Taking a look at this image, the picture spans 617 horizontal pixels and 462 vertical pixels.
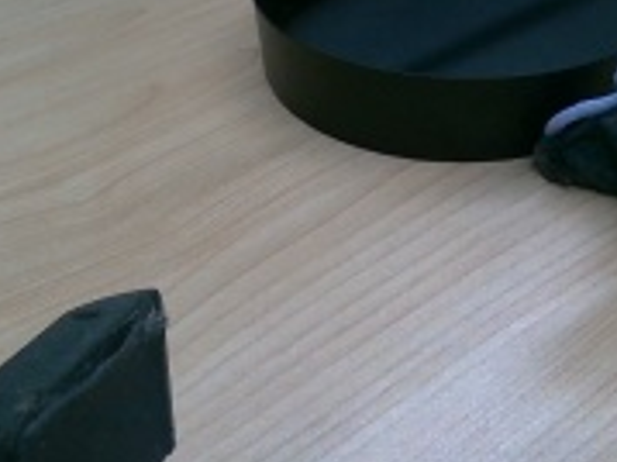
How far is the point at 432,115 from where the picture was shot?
23.3 cm

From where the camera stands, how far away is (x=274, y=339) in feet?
0.637

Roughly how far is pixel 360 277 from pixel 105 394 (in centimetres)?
13.1

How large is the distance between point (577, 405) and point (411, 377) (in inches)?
1.58

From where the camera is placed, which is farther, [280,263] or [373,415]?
[280,263]

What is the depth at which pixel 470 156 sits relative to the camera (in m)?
0.240

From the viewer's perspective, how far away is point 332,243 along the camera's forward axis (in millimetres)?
219

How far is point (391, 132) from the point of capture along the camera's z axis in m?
0.241

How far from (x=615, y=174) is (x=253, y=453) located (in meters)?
0.132

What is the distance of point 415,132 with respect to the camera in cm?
23.8

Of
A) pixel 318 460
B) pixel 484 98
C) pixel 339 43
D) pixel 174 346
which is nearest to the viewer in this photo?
pixel 318 460

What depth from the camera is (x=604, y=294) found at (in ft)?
0.635

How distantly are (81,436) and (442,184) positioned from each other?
174mm

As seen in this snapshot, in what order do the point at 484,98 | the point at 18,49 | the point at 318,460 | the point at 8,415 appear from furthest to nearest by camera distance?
the point at 18,49 → the point at 484,98 → the point at 318,460 → the point at 8,415

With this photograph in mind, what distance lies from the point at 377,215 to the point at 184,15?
15.7cm

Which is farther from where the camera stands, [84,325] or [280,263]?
[280,263]

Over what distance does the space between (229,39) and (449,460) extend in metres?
0.209

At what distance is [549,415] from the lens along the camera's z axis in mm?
168

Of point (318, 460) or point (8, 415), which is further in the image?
point (318, 460)

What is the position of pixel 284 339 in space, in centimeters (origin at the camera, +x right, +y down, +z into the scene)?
(-0.6, 2.8, 19.4)

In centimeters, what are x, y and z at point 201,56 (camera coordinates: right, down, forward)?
(-4.1, -6.8, 30.6)

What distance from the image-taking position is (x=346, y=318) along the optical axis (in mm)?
197

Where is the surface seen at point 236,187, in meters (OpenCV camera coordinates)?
(-0.022, -0.013, 0.243)
